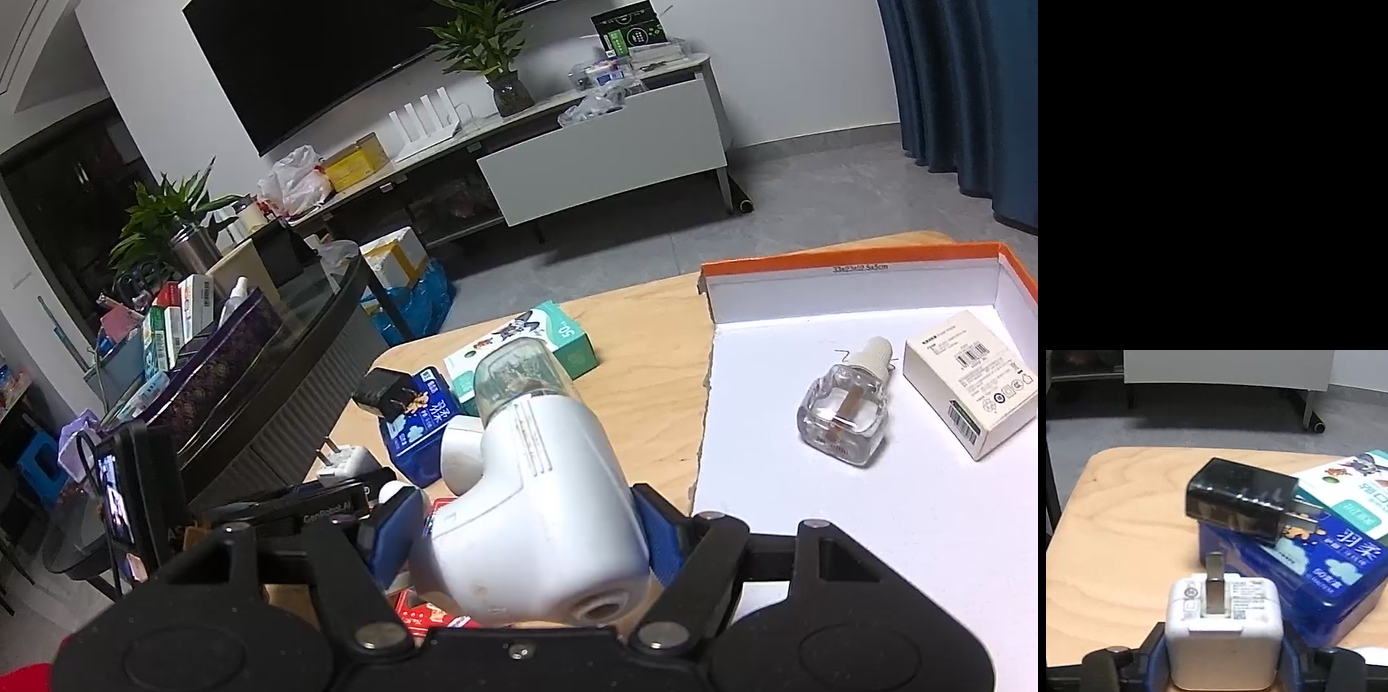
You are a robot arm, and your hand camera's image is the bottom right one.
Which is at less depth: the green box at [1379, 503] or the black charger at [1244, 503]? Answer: black charger
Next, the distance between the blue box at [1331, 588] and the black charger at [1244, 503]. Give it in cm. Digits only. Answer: 5.4
